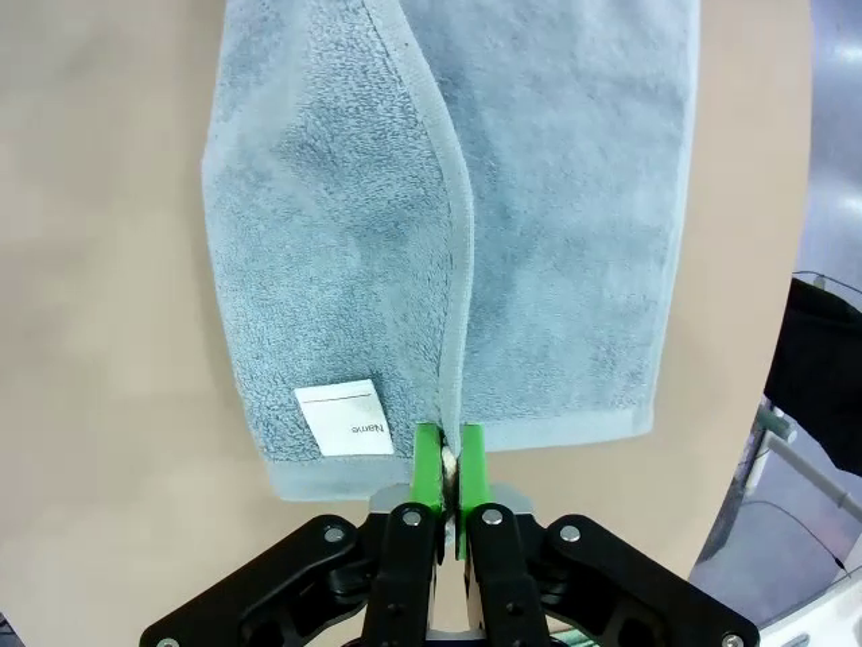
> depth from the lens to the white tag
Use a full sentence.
The distance from the camera to the white tag is 21.1 centimetres.
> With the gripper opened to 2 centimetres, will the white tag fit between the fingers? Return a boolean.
False
